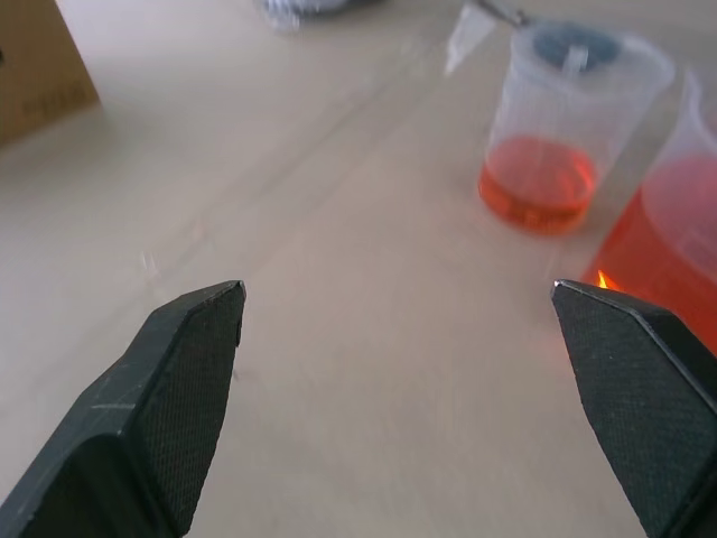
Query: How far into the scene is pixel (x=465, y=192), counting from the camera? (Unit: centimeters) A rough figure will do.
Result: It's 27 cm away.
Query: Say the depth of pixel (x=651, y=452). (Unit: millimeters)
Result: 68 mm.
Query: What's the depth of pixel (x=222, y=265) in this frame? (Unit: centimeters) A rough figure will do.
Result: It's about 24 cm away.
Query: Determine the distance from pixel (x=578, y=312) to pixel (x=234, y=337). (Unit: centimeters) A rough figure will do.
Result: Best guess: 7 cm.
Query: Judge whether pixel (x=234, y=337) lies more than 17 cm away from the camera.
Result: No.
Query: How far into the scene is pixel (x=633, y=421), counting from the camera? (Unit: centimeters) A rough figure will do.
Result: Looks like 7 cm.
